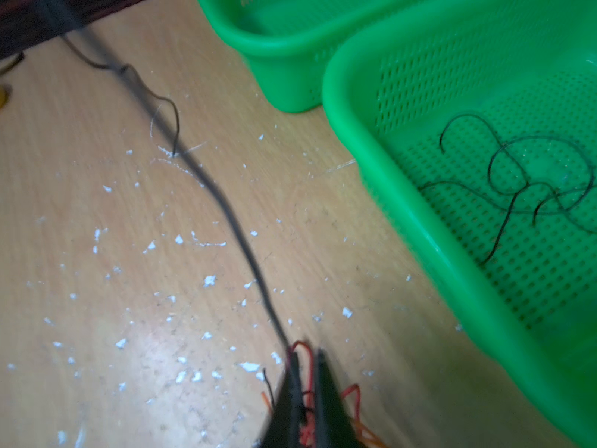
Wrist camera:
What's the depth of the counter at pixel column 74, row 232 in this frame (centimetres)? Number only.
24.9
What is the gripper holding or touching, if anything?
The gripper seems to be holding a bundle of thin red and dark wires.
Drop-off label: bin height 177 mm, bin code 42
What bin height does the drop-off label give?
177 mm
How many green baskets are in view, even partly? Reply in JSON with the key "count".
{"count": 2}
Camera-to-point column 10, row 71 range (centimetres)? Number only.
36.5
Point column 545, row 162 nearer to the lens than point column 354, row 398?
no
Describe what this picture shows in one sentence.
A wooden surface scattered with small white scraps, with green plastic baskets, thin dark wires and a blurry dark gripper near some red wires.
